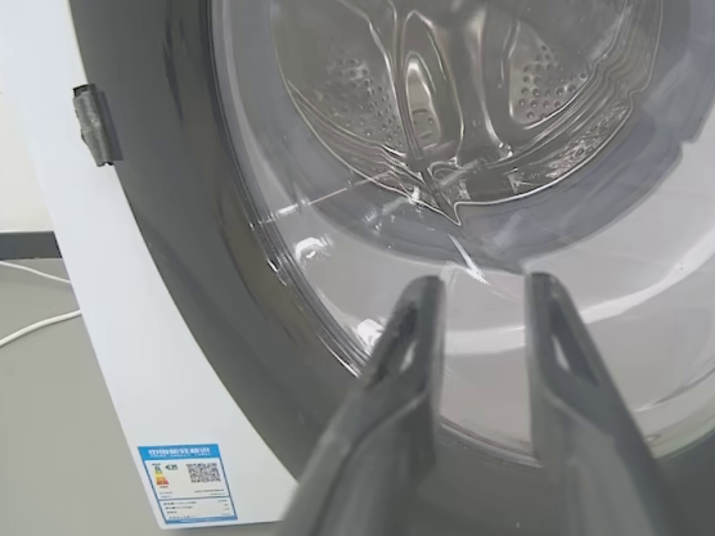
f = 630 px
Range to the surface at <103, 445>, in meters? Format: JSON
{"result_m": 0.831}
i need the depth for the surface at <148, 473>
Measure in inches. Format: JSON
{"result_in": 24.7}
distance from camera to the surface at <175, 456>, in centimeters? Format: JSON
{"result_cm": 61.4}
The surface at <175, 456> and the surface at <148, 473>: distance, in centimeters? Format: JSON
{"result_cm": 3.6}
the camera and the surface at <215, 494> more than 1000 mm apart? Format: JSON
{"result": false}
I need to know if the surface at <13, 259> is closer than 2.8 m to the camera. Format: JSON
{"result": true}
